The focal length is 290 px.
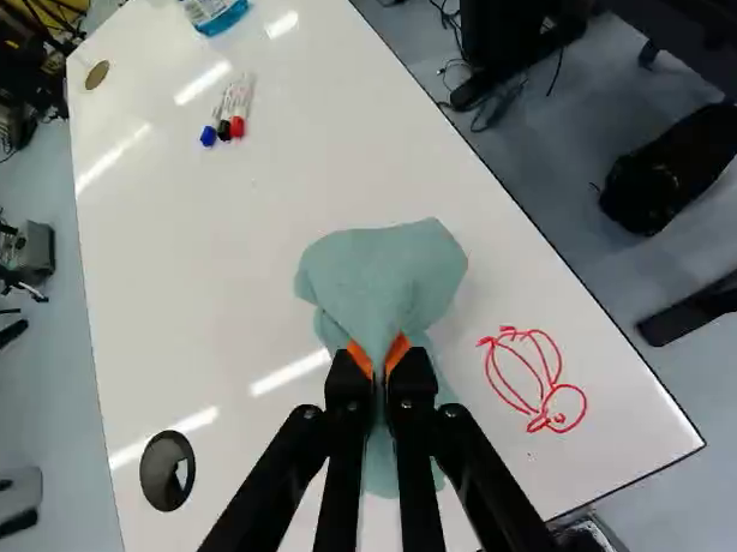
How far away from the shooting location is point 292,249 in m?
0.37

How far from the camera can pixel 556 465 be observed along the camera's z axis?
0.23 metres

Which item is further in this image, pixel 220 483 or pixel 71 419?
pixel 71 419

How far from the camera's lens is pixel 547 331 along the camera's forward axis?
256 millimetres

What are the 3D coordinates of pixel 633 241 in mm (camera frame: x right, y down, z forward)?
(878, -114, 920)

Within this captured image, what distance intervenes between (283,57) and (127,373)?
53.1 cm

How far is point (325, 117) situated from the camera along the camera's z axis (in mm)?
412

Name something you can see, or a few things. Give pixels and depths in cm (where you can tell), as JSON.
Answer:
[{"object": "red marker drawing", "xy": [534, 379], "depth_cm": 24.9}, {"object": "green towel", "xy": [384, 273]}]

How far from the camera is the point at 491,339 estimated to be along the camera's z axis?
0.884ft

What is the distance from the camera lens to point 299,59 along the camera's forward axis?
46.0 centimetres

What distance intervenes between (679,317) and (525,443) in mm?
968

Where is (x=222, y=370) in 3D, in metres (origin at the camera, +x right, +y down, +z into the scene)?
(-0.180, 0.117, 0.355)

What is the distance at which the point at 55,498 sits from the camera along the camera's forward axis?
1.36 m

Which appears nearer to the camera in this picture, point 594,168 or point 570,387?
point 570,387

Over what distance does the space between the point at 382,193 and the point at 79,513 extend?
208.8cm

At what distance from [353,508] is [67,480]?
2.19 m

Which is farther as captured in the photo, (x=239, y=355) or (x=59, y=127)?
(x=59, y=127)

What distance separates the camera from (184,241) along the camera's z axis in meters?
0.43
